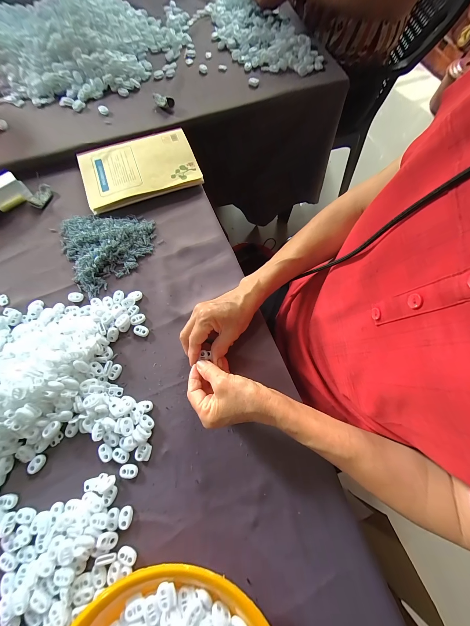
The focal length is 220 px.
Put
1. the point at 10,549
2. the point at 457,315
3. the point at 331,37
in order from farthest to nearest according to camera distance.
1. the point at 331,37
2. the point at 10,549
3. the point at 457,315

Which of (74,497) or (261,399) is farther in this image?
(74,497)

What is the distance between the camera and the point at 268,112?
483 mm

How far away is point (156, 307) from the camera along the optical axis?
1.156ft

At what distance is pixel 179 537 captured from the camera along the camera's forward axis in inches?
10.52

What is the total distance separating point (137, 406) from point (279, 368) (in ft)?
0.68

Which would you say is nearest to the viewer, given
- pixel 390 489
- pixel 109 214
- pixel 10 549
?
pixel 390 489

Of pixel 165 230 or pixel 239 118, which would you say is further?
pixel 239 118

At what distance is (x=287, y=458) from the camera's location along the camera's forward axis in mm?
296

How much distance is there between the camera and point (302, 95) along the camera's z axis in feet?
1.60

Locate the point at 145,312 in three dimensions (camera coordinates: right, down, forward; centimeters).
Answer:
(-14.1, -0.1, 35.0)

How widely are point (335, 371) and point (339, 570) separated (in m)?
0.23

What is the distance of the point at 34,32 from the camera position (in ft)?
1.54

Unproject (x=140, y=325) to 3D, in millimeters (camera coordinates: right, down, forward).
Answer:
(-145, 19, 338)

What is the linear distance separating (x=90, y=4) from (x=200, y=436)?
2.976 feet

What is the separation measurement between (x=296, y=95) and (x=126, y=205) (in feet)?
1.46

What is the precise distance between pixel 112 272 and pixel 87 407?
20.7cm

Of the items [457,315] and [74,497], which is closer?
[457,315]

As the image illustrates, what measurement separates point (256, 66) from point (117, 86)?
1.032 feet

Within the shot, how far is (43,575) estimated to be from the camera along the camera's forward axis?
25.0cm

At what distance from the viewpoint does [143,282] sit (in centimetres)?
36.5

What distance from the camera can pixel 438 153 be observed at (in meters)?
0.18

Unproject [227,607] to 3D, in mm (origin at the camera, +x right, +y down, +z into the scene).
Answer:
(-8, 310, 233)
